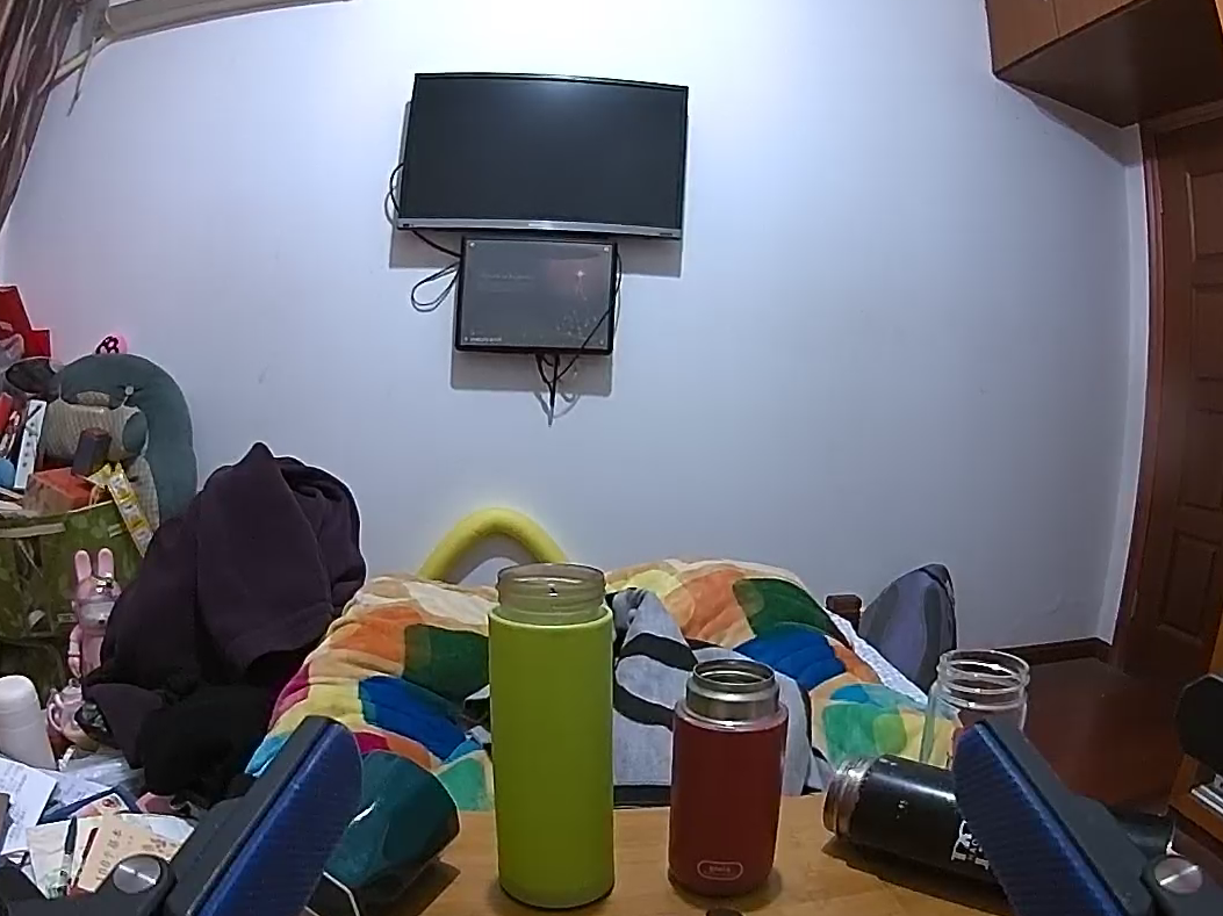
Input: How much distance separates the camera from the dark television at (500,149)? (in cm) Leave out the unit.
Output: 162.8
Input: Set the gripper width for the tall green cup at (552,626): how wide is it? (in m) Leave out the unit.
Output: 0.060
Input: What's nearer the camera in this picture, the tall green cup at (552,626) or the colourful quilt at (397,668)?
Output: tall green cup
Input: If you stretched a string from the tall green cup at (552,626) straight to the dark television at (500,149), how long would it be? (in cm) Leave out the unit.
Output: 168.4
